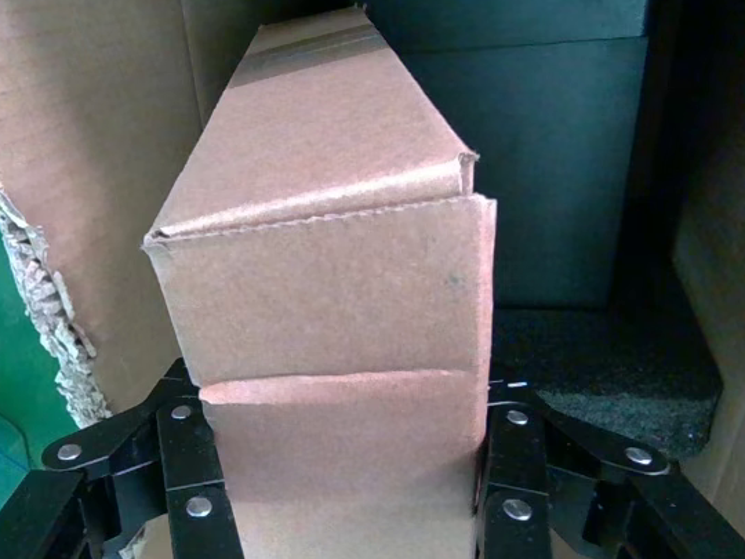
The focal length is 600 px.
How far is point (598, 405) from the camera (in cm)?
33.4
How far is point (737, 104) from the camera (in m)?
0.339
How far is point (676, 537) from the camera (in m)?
0.094
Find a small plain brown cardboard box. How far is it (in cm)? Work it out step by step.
Position in the image: (320, 238)
Endpoints: (169, 307), (490, 307)
Size in pixels = 490 − 169 = 321 px
True size ≈ 6.0 cm
Distance = focal length × true size / size in pixels = 600 × 6.0 / 321 = 11.2 cm
